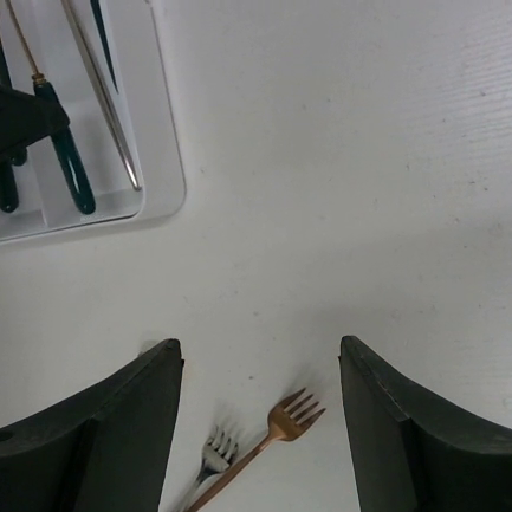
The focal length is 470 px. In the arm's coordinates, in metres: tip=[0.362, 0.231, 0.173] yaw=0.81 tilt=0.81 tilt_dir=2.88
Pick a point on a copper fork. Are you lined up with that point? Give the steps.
Copper fork: at (289, 420)
Where the gripper would land, going straight down: (380, 277)
Offset right in the picture: about -0.061 m
Offset up in the picture: about -0.105 m
Picture right, in the arm's axes = (cos(yaw), sin(yaw)) = (cos(0.81), sin(0.81)) = (0.689, 0.724)
Picture up, in the arm's axes = (-sin(yaw), cos(yaw)) = (-0.724, 0.689)
Move = offset right * picture right + offset up * picture up = -0.061 * (0.689, 0.724) + (-0.105) * (-0.724, 0.689) = (0.034, -0.117) m
Target = tip + move = (0.362, 0.231) + (0.034, -0.117) = (0.396, 0.114) m
Distance to move = sqrt(0.034^2 + (-0.117)^2) = 0.122 m
Lined up (within 0.02 m)? 0.122 >= 0.02, so no
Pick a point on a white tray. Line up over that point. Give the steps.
White tray: at (46, 209)
Where the gripper would land, going straight down: (380, 277)
Offset right in the picture: about -0.237 m
Offset up in the picture: about 0.040 m
Picture right, in the arm's axes = (cos(yaw), sin(yaw)) = (cos(0.81), sin(0.81)) = (0.689, 0.724)
Picture up, in the arm's axes = (-sin(yaw), cos(yaw)) = (-0.724, 0.689)
Move = offset right * picture right + offset up * picture up = -0.237 * (0.689, 0.724) + 0.040 * (-0.724, 0.689) = (-0.192, -0.144) m
Target = tip + move = (0.362, 0.231) + (-0.192, -0.144) = (0.170, 0.087) m
Distance to move = sqrt((-0.192)^2 + (-0.144)^2) = 0.240 m
Already lined up (within 0.02 m)? 0.240 >= 0.02, so no
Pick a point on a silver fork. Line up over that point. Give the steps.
Silver fork: at (220, 452)
Where the gripper would land, going straight down: (380, 277)
Offset right in the picture: about -0.122 m
Offset up in the picture: about -0.146 m
Picture right, in the arm's axes = (cos(yaw), sin(yaw)) = (cos(0.81), sin(0.81)) = (0.689, 0.724)
Picture up, in the arm's axes = (-sin(yaw), cos(yaw)) = (-0.724, 0.689)
Move = offset right * picture right + offset up * picture up = -0.122 * (0.689, 0.724) + (-0.146) * (-0.724, 0.689) = (0.022, -0.189) m
Target = tip + move = (0.362, 0.231) + (0.022, -0.189) = (0.384, 0.042) m
Distance to move = sqrt(0.022^2 + (-0.189)^2) = 0.190 m
Already lined up (within 0.02 m)? 0.190 >= 0.02, so no
